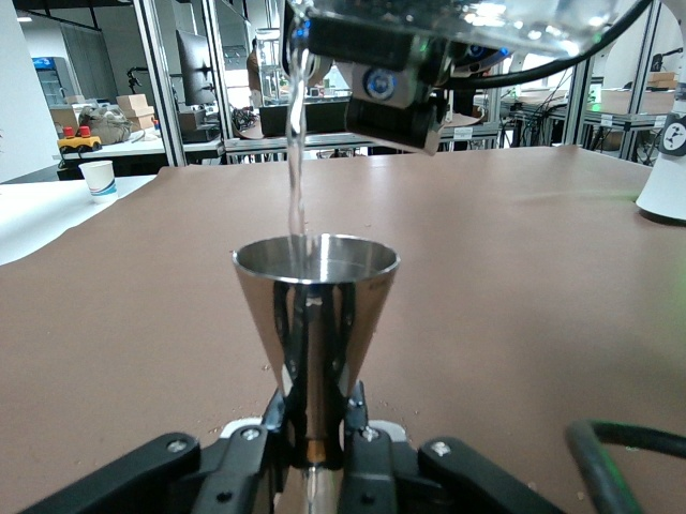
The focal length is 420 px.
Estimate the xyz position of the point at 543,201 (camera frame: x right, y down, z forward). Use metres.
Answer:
(0.350, -0.106, 0.733)

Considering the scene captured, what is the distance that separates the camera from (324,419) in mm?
124

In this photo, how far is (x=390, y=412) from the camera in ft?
0.965

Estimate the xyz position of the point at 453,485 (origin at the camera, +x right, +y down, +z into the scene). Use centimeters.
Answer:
(2.6, 5.4, 9.9)

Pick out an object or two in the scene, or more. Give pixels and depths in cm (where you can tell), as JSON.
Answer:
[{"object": "jigger", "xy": [317, 322], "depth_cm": 10.3}, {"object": "thin clear stream", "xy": [297, 139]}]

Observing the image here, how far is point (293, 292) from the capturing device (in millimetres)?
98

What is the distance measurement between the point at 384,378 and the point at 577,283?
0.265 m

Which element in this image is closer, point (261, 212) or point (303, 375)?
point (303, 375)

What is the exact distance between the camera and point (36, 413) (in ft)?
1.018

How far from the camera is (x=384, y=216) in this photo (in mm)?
698

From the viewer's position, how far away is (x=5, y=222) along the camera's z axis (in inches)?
32.30

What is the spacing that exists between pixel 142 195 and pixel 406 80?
0.910m

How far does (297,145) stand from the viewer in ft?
0.683

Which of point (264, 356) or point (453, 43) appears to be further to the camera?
point (264, 356)

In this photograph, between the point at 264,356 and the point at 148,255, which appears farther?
the point at 148,255

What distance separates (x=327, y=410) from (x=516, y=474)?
18.1cm

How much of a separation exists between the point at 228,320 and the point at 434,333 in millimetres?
204

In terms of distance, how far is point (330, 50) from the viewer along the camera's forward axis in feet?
0.505
